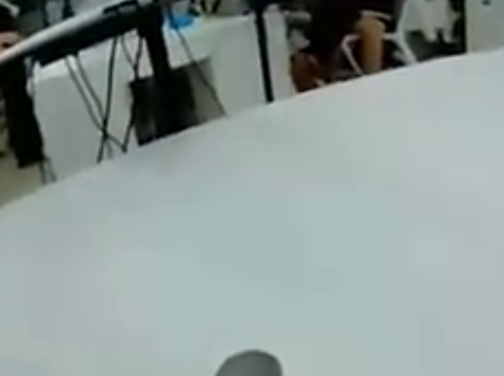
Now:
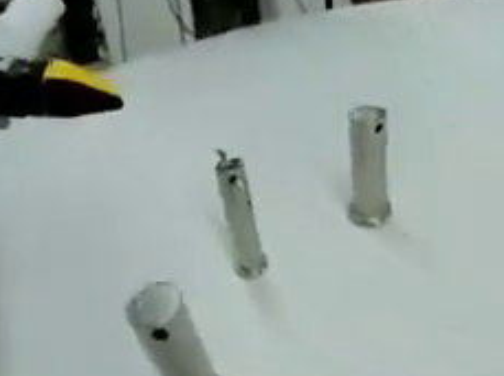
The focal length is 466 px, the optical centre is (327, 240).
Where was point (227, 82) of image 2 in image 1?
[118, 229]
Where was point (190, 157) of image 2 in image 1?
[56, 363]
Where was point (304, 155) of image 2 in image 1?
[197, 363]
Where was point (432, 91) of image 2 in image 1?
[375, 226]
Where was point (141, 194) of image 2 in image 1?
out of view
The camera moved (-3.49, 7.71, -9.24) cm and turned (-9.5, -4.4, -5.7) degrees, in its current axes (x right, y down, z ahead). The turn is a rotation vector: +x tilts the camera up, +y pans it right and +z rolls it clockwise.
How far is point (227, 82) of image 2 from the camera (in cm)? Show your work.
In image 1: (118, 229)
Lens distortion: too large to triangulate
Depth by eye ≈ 43.9 cm
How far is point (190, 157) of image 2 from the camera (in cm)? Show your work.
In image 1: (56, 363)
Lens distortion: too large to triangulate
Depth by eye ≈ 33.0 cm
